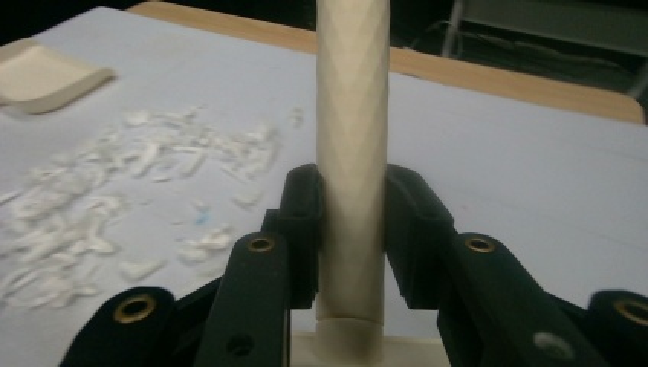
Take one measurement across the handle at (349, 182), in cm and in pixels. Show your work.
Real span ≈ 1.7 cm
Edges: (324, 182), (384, 182)
Apparent span = 384 - 324 = 60 px
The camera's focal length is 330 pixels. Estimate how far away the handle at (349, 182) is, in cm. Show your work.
Distance from the camera = focal length · real span / apparent span = 330 · 1.7 / 60 = 9.3 cm
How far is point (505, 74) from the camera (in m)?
0.424
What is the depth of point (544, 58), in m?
1.496
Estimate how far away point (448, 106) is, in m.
0.351
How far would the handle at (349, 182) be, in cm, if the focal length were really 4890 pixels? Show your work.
Distance from the camera = focal length · real span / apparent span = 4890 · 1.7 / 60 = 138.6 cm
